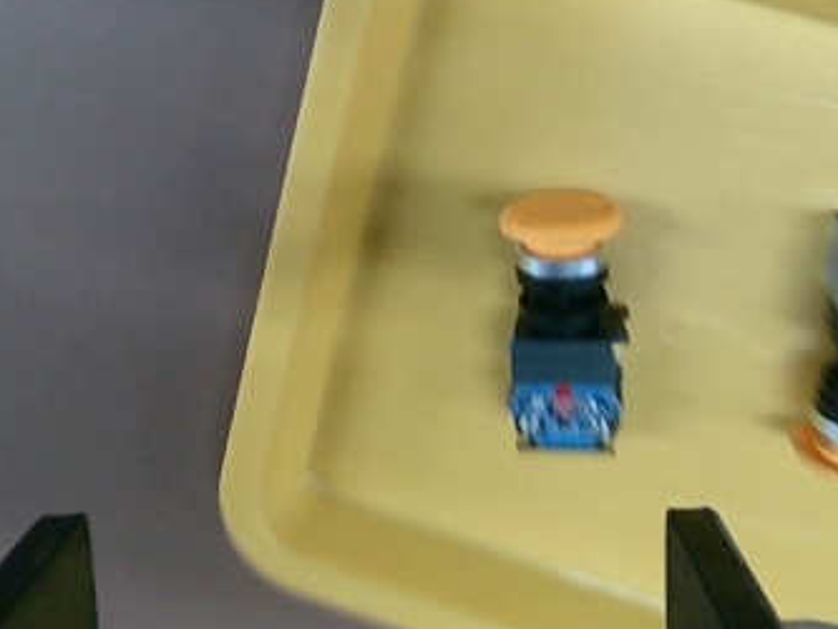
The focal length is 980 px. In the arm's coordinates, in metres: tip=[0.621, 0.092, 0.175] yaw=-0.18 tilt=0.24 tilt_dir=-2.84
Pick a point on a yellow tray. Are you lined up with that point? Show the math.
Yellow tray: pixel (542, 23)
Spot straight below the gripper: (515, 234)
Gap right in the picture ≈ 0.008 m
Gap up in the picture ≈ 0.072 m
Picture right, in the arm's axes = (cos(yaw), sin(yaw)) = (cos(-0.18), sin(-0.18)) = (0.984, -0.179)
Picture up, in the arm's axes = (-sin(yaw), cos(yaw)) = (0.179, 0.984)
Move = gap right × picture right + gap up × picture up = 0.008 × (0.984, -0.179) + 0.072 × (0.179, 0.984) = (0.021, 0.069) m
Goal = tip + move = (0.621, 0.092) + (0.021, 0.069) = (0.642, 0.161) m
Distance to move = √(0.021² + 0.069²) = 0.072 m
Lined up (within 0.02 m)? 0.072 ≥ 0.02, so no
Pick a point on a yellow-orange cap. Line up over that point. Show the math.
Yellow-orange cap: pixel (564, 225)
Spot straight below the gripper: (515, 234)
Gap right in the picture ≈ 0.020 m
Gap up in the picture ≈ 0.014 m
Picture right, in the arm's axes = (cos(yaw), sin(yaw)) = (cos(-0.18), sin(-0.18)) = (0.984, -0.179)
Picture up, in the arm's axes = (-sin(yaw), cos(yaw)) = (0.179, 0.984)
Move = gap right × picture right + gap up × picture up = 0.020 × (0.984, -0.179) + 0.014 × (0.179, 0.984) = (0.022, 0.010) m
Goal = tip + move = (0.621, 0.092) + (0.022, 0.010) = (0.643, 0.102) m
Distance to move = √(0.022² + 0.010²) = 0.024 m
Lined up to begin with (within 0.02 m)? 0.024 ≥ 0.02, so no
